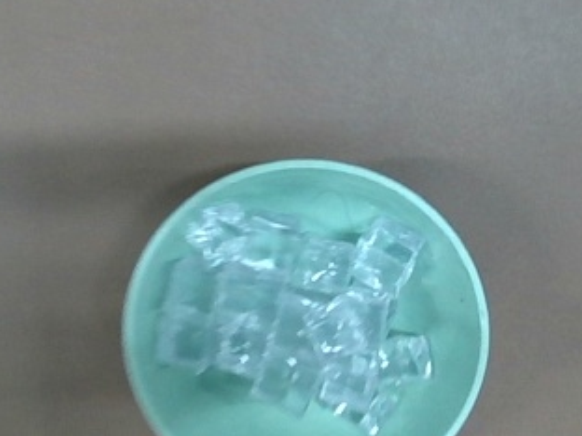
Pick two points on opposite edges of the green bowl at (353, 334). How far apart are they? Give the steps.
Physical size ≈ 13.5 cm
Endpoints: (124, 334), (487, 334)
Size in pixels = 487 - 124 = 363 px
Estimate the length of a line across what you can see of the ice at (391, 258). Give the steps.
Physical size ≈ 2.5 cm
Endpoints: (357, 242), (412, 269)
Size in pixels = √((412 - 357)² + (269 - 242)²) = 61 px
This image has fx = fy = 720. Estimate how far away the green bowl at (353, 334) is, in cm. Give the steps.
Depth = focal length × physical size / size in pixels = 720 × 13.5 / 363 = 26.8 cm
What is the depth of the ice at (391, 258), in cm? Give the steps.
Depth = focal length × physical size / size in pixels = 720 × 2.5 / 61 = 29.5 cm
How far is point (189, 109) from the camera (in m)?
0.307
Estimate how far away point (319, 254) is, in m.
0.295
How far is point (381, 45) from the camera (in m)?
0.300
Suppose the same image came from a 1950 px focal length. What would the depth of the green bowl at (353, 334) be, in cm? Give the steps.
Depth = focal length × physical size / size in pixels = 1950 × 13.5 / 363 = 72.5 cm
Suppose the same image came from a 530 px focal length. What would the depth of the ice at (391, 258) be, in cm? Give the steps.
Depth = focal length × physical size / size in pixels = 530 × 2.5 / 61 = 21.7 cm
